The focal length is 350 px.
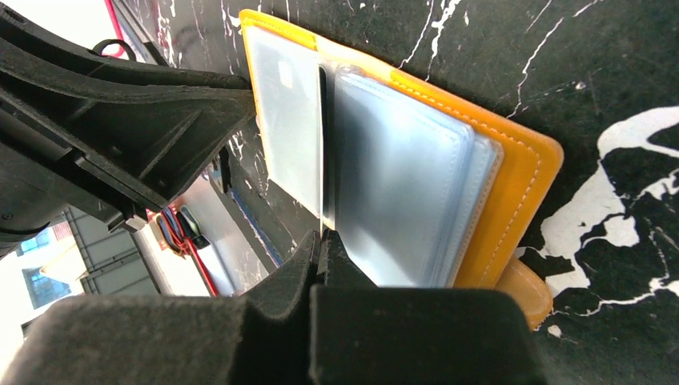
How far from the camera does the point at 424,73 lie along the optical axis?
4.27 inches

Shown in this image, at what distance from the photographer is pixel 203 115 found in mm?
190

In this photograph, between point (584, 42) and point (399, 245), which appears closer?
point (584, 42)

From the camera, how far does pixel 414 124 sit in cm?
10.7

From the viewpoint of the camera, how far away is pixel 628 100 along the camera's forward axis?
71 mm

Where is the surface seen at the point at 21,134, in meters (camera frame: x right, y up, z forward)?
(-0.132, 0.026, 0.142)

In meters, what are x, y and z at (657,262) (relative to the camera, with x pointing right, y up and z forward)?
(0.073, -0.015, 0.078)

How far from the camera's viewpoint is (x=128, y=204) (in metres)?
0.182

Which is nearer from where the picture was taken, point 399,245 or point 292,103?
point 399,245

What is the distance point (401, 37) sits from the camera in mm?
110

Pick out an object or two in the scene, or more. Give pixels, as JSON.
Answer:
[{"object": "clear sleeves", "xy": [400, 176]}]

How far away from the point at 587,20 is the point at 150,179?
19.3 centimetres

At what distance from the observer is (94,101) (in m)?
0.153

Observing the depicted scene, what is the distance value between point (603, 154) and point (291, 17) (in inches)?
5.17

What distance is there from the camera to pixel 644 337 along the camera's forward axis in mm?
88

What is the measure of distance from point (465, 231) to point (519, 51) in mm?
51

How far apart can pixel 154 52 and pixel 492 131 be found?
1.345 ft

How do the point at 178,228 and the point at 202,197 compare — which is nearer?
the point at 202,197
